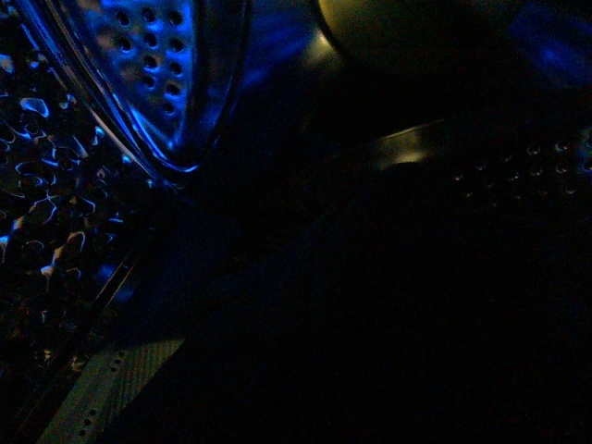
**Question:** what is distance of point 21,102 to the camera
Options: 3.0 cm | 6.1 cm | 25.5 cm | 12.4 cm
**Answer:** 25.5 cm

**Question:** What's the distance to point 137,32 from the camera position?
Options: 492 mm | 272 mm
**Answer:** 272 mm

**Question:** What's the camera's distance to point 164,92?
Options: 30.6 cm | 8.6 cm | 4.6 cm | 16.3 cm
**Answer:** 30.6 cm

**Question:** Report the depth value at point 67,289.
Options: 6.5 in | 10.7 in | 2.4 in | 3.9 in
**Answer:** 10.7 in

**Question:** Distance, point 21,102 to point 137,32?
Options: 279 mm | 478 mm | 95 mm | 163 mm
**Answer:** 95 mm

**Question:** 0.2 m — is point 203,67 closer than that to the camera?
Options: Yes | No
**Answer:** No

